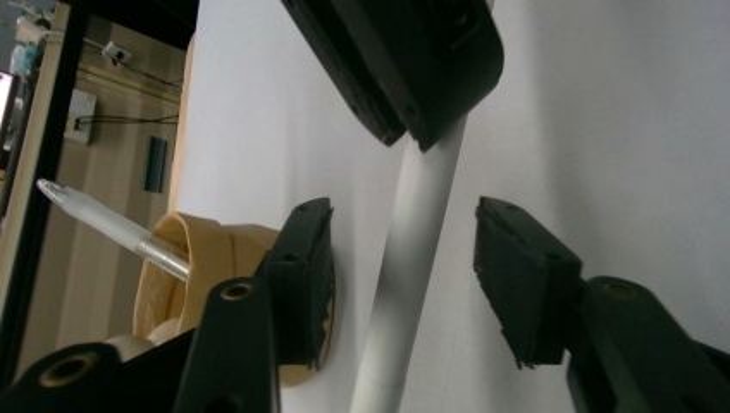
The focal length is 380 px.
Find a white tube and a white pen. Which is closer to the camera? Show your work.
White tube: at (427, 167), depth ≈ 8.5 cm
White pen: at (150, 246), depth ≈ 17.9 cm
Comparison: 8.5 < 17.9
Closer: white tube
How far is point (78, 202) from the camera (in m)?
0.176
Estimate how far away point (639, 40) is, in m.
0.117
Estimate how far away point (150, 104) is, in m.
1.479
